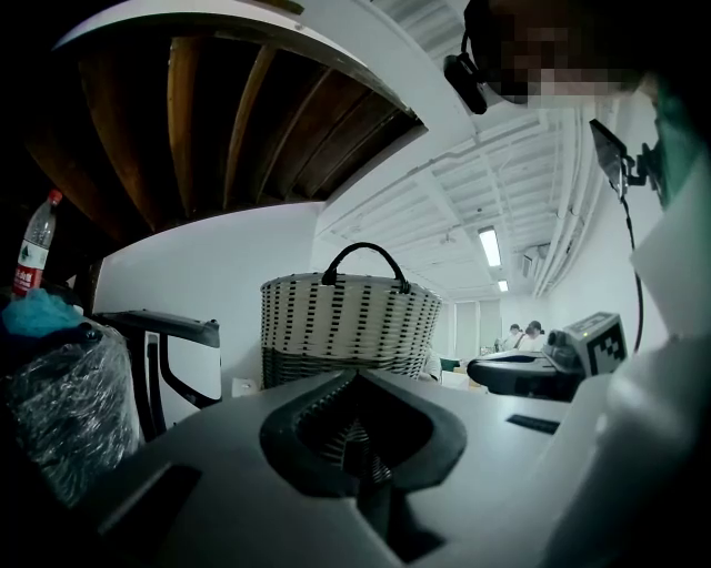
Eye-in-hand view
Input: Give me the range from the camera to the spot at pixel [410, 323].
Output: 28.0 cm
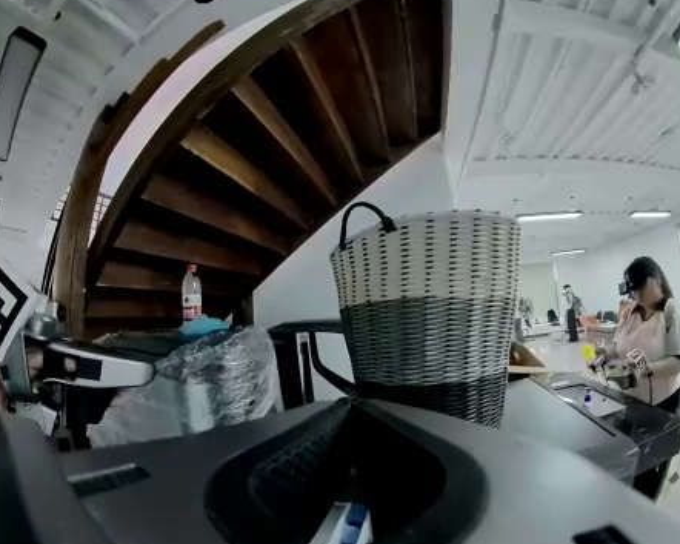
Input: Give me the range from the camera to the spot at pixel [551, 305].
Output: 307.8 cm
